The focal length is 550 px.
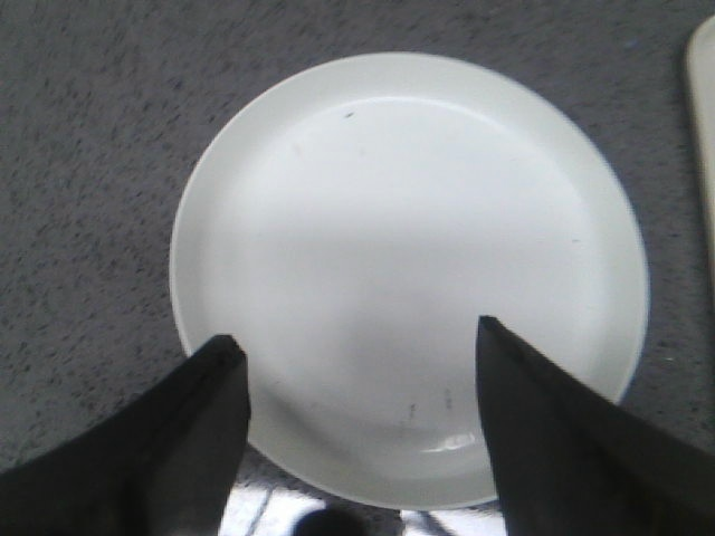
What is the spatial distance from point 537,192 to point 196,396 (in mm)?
199

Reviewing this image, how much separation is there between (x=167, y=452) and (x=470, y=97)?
0.221m

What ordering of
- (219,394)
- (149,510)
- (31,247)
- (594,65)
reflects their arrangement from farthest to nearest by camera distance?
(594,65) > (31,247) > (219,394) > (149,510)

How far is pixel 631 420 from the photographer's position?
0.258 ft

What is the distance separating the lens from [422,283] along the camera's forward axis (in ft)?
0.781

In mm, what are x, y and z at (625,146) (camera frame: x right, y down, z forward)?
(125, -45, 259)

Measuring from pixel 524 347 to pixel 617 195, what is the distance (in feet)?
0.505

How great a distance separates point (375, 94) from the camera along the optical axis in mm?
261

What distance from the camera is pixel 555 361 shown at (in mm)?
227

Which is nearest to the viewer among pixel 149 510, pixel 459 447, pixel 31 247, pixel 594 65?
pixel 149 510

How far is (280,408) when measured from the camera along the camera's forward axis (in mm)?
223

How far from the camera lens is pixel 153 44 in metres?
0.277

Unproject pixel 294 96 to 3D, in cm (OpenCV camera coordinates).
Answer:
(-2.9, -6.7, 25.2)

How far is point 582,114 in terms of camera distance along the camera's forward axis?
0.264 meters

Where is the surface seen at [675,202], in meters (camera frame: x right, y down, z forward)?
(0.143, -0.018, 0.250)

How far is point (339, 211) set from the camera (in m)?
0.248

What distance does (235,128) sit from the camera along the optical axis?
242 millimetres

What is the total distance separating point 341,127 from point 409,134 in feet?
0.106

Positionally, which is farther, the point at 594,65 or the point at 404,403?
the point at 594,65

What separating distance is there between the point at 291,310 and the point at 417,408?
6.6 centimetres

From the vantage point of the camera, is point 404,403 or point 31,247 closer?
point 404,403

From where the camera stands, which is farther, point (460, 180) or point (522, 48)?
point (522, 48)

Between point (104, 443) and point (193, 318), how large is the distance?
162 mm
